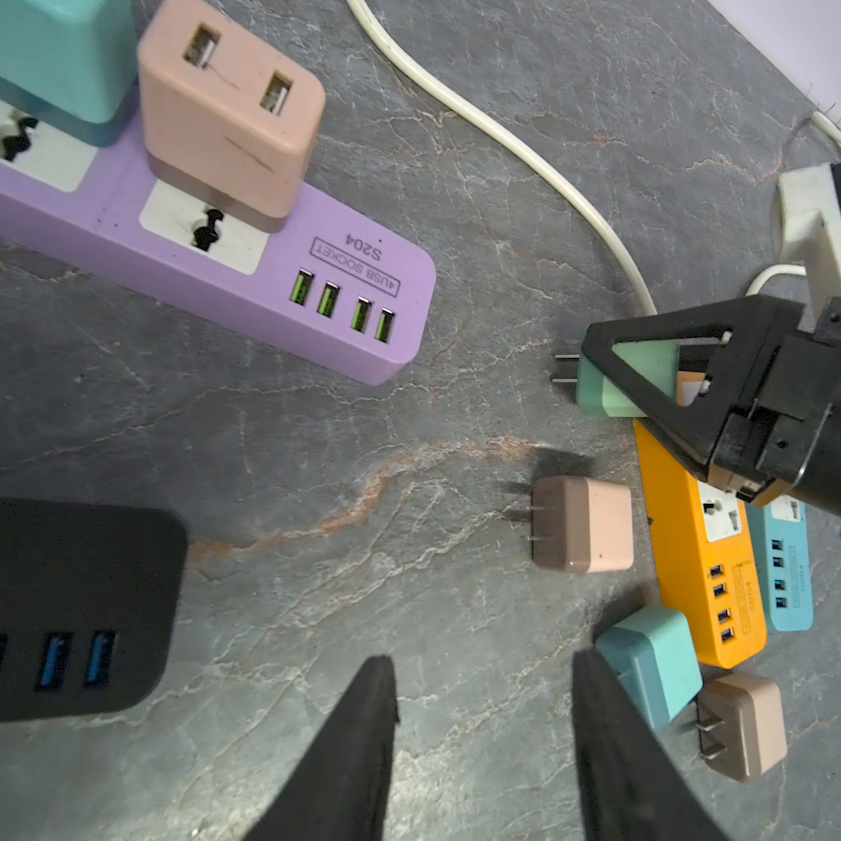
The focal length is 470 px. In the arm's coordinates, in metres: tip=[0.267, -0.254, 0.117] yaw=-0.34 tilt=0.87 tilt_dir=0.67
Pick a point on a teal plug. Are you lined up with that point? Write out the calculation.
Teal plug: at (48, 54)
Spot straight below the gripper: (324, 615)
Error right in the picture ≈ -0.092 m
Error up in the picture ≈ 0.131 m
Picture right, in the arm's axes = (cos(yaw), sin(yaw)) = (cos(-0.34), sin(-0.34)) = (0.943, -0.333)
Picture up, in the arm's axes = (-sin(yaw), cos(yaw)) = (0.333, 0.943)
Move = error right × picture right + error up × picture up = -0.092 × (0.943, -0.333) + 0.131 × (0.333, 0.943) = (-0.043, 0.154) m
New position = tip + move = (0.267, -0.254) + (-0.043, 0.154) = (0.224, -0.100) m
Distance to move = √((-0.043)² + 0.154²) = 0.160 m
Lined up (within 0.02 m)? 0.160 ≥ 0.02, so no
